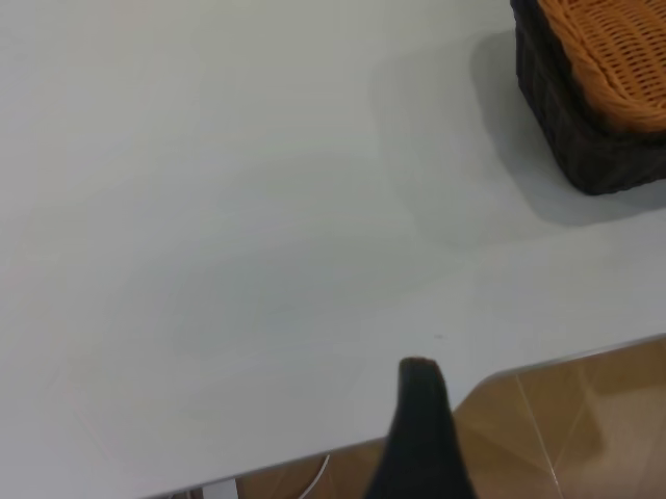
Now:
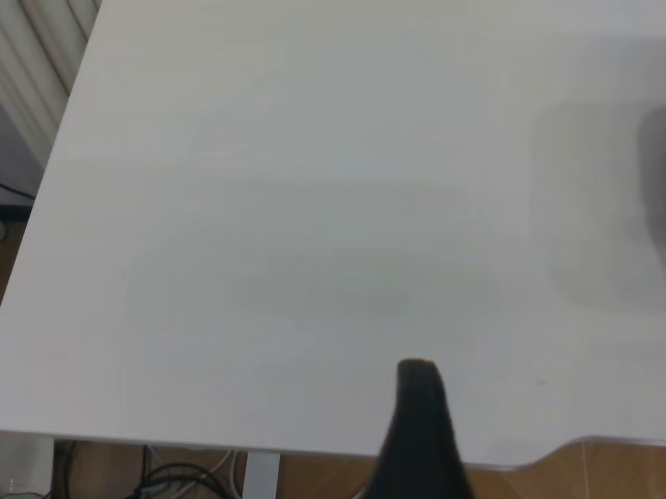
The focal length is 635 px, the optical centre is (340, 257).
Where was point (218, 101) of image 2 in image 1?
[42, 140]
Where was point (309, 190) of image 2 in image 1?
[166, 210]
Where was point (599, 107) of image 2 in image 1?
[428, 54]
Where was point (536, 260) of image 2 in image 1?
[406, 220]
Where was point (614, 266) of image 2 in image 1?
[478, 206]
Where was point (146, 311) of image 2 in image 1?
[24, 384]
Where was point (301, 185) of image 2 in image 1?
[156, 207]
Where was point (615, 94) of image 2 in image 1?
[439, 38]
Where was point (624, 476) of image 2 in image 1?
[554, 380]
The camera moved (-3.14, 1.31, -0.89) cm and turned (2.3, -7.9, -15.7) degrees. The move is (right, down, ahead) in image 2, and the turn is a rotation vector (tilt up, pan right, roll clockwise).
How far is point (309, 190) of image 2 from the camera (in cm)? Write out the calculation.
Match in image 1: (166, 210)
Lens distortion: small
With the camera's turn undone = (166, 210) rotated by (-2.3, 7.9, 15.7) degrees = (272, 204)
Shift in x = 272 − 309 = -37 px
Pixels from centre = 272 − 340 = -68 px
Depth = (focal length × move right − pixels from centre × move ahead) ÷ shift = (635 × (-3.14) − (-68) × (-0.89)) ÷ (-37) = (-1993.9 − 60.52) ÷ (-37) = -2054.42 ÷ (-37) = 55.5 cm
